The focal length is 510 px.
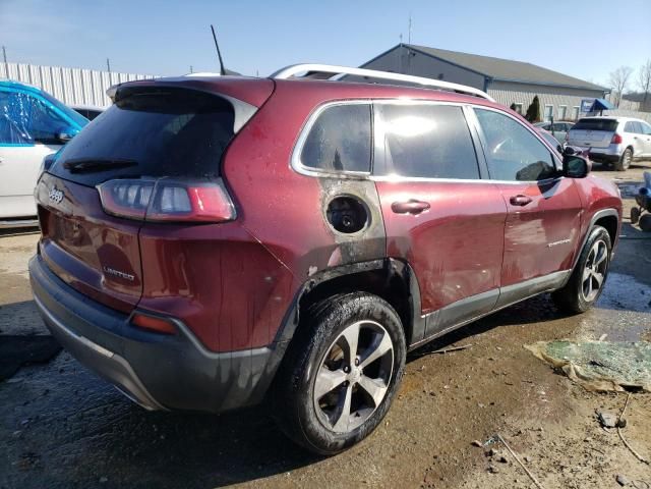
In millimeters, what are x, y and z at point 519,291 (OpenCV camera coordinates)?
(1402, 342, 3697)

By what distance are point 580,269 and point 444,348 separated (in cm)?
148

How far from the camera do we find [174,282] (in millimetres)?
2002

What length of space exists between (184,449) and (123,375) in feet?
2.37

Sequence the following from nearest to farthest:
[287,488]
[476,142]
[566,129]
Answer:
[287,488], [476,142], [566,129]

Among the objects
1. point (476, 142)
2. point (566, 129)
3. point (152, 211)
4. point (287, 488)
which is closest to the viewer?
point (152, 211)

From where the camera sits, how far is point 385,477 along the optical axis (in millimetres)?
2467

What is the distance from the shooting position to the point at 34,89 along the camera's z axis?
6809 mm

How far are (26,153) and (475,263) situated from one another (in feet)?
19.4

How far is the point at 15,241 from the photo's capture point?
6.59 m

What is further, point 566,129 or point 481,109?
point 566,129

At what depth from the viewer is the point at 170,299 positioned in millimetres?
2018

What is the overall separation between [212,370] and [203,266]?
0.43 m

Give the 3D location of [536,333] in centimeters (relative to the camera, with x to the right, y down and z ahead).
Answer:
(174, 74, 422)

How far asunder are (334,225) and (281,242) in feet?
1.06

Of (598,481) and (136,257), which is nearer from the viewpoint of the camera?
(136,257)

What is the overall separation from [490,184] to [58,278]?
2581mm

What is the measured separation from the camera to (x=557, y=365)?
3615 mm

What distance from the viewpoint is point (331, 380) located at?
248 cm

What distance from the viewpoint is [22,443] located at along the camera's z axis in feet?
8.55

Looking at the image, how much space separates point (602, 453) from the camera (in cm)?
269

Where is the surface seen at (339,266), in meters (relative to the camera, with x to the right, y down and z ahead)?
(0.06, 0.10, 2.38)
